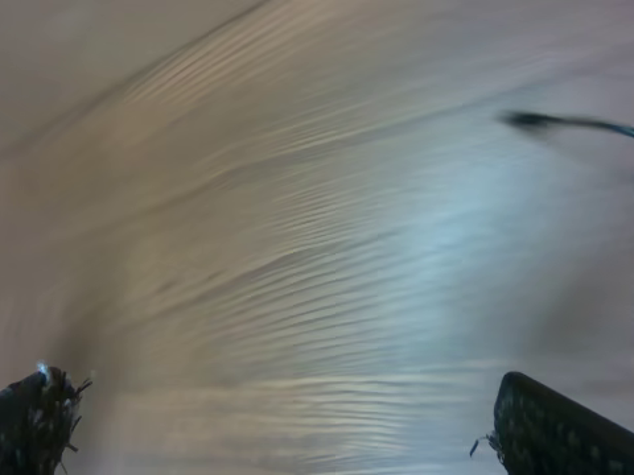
Input: Identify whichever of the spot at (x=20, y=124) and the spot at (x=402, y=132) lies farther from the camera.
Output: The spot at (x=20, y=124).
Input: Identify whichever of the spot at (x=616, y=238) and the spot at (x=270, y=188) lies farther from the camera.
Output: The spot at (x=270, y=188).
Input: So how far away from us is the spot at (x=567, y=297) in this picture, in inches?
Output: 12.9 inches.
Input: How far off is the spot at (x=567, y=297) from the spot at (x=402, y=132), in inches?
Output: 7.2 inches.
Input: How far does the spot at (x=404, y=284) lie from the point of view of this shot, in inches?
Output: 14.8 inches.
